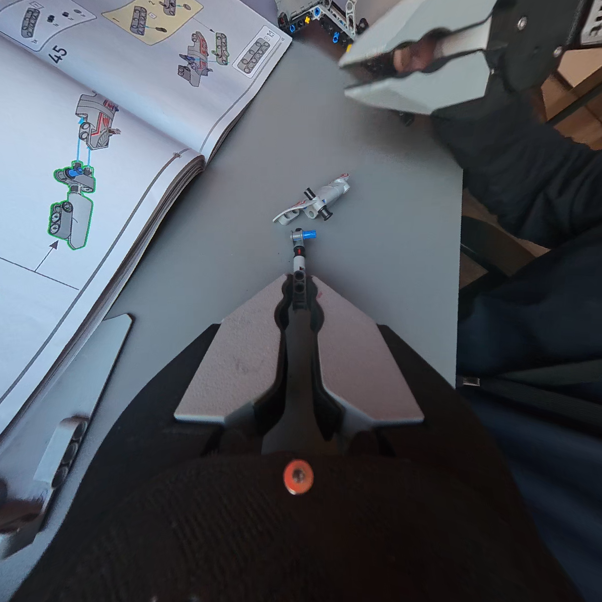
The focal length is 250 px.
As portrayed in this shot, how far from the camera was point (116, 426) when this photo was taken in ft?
0.205

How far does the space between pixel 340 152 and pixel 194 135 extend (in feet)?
0.419

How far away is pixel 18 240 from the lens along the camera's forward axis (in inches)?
4.30

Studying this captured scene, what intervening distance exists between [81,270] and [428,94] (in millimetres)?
225

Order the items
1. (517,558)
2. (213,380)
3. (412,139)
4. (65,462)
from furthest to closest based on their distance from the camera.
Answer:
(412,139) > (65,462) > (213,380) > (517,558)

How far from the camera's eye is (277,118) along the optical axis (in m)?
0.210

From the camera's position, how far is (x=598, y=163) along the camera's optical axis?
0.291 metres

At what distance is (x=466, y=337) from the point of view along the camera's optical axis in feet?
0.972

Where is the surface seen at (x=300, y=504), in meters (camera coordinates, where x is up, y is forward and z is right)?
(-0.037, 0.046, 0.000)

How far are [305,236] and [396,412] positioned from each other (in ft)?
0.389

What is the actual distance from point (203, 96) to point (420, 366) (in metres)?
0.217

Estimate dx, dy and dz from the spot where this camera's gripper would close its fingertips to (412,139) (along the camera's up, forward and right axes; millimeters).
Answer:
(169, 136, 127)

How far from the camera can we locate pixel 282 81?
22.7 cm

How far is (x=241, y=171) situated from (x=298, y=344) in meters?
0.128

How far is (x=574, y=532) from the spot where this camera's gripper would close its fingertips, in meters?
0.250

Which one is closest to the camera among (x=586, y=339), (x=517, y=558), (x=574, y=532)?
(x=517, y=558)

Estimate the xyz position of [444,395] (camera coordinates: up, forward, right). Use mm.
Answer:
(-26, 70, 40)

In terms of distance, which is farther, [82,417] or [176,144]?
[176,144]

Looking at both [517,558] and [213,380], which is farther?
[213,380]

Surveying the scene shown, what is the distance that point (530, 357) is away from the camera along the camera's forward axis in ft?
0.793

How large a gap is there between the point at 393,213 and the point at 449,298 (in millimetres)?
94

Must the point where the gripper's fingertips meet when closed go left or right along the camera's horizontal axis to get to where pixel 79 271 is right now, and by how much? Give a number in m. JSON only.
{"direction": "left", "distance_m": 0.100}

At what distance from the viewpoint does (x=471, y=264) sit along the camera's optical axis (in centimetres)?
136.6

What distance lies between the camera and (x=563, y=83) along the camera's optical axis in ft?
10.616

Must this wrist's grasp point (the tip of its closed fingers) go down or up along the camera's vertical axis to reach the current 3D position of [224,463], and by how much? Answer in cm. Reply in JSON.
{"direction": "down", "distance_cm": 4.8}

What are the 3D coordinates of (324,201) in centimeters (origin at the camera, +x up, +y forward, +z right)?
(6.9, 17.5, 1.7)

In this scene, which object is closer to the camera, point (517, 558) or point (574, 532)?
point (517, 558)
